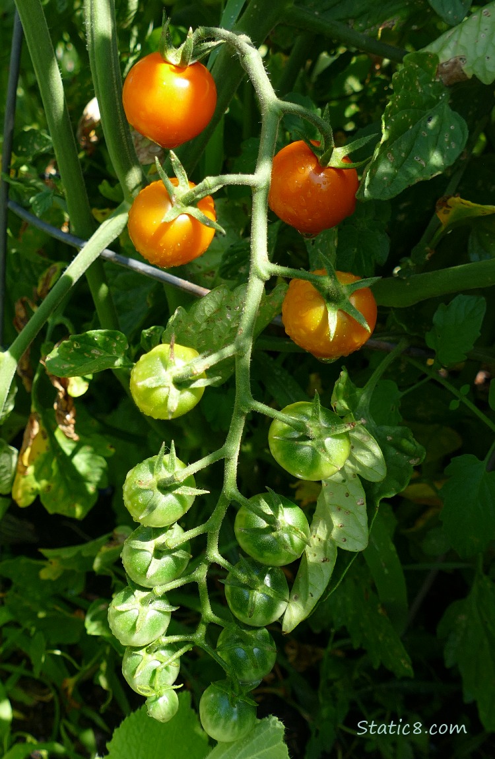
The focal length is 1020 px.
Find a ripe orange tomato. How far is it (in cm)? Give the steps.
Location: (168, 99)
Opposite edges: (124, 86), (212, 113)
Apparent size = √((212 − 124)² + (113 − 86)²) = 92 px
Real size ≈ 2.9 cm
Distance from the camera = focal length × real size / apparent size = 1020 × 2.9 / 92 = 32.2 cm
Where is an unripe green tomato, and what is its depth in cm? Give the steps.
Location: (309, 443)
Opposite edges: (271, 424), (344, 462)
Apparent size = √((344 − 271)² + (462 − 424)²) = 82 px
Real size ≈ 2.3 cm
Distance from the camera = focal length × real size / apparent size = 1020 × 2.3 / 82 = 28.6 cm
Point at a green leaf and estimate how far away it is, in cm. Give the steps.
Location: (414, 131)
Opposite edges: (393, 197), (435, 55)
Apparent size = √((435 − 393)² + (197 − 55)²) = 148 px
Real size ≈ 4.8 cm
Distance from the camera = focal length × real size / apparent size = 1020 × 4.8 / 148 = 33.1 cm
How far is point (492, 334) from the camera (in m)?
0.459
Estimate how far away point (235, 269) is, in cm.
37.9
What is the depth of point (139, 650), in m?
0.299
